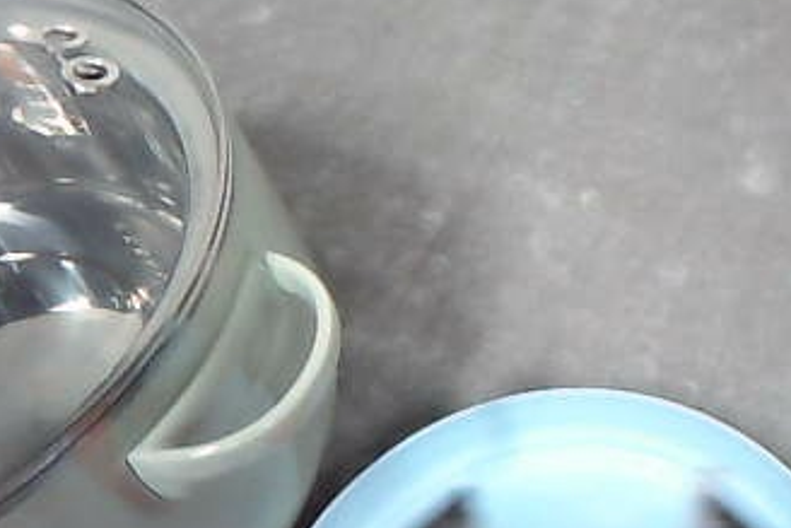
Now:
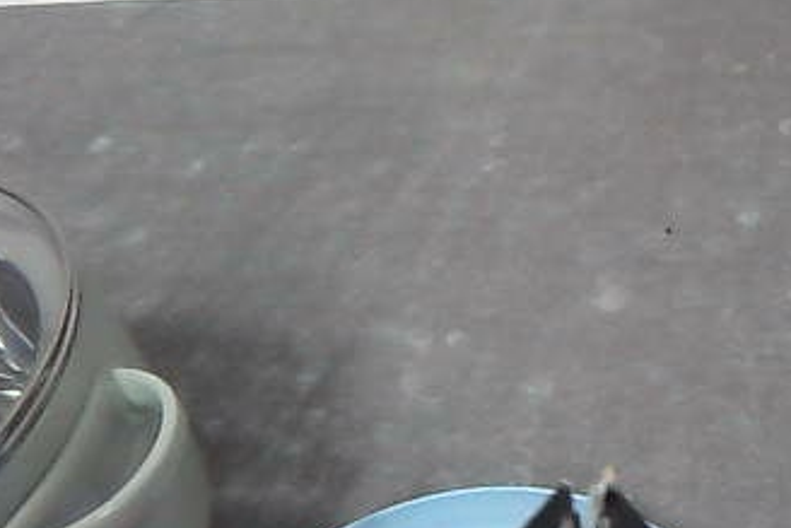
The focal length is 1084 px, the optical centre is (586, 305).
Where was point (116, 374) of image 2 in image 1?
[269, 260]
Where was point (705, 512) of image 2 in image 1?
out of view
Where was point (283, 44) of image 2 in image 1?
out of view
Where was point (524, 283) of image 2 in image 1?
[667, 144]
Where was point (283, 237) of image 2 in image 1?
[414, 43]
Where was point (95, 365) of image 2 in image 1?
[247, 248]
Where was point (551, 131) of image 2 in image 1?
out of view
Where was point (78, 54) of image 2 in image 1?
out of view
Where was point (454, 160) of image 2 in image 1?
out of view
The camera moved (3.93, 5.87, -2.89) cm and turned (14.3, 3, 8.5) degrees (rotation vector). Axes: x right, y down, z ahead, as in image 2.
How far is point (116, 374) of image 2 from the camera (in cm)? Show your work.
In image 1: (269, 260)
Lens distortion: small
Corrected for the turn = (269, 260) rotated by (-14.3, -3, -8.5) degrees = (214, 589)
Disparity in y = 589 - 374 = 215 px
Pixels from centre = 589 - 305 = 284 px
Depth = (focal length * move down - pixels from centre * move ahead) / disparity = (1084 * 5.87 - 284 * (-2.89)) / 215 = (6363.08 - (-820.76)) / 215 = 7183.84 / 215 = 33.4 cm
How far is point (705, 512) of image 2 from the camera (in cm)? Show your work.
In image 1: out of view, so can't triangulate
Estimated depth: about 41.6 cm
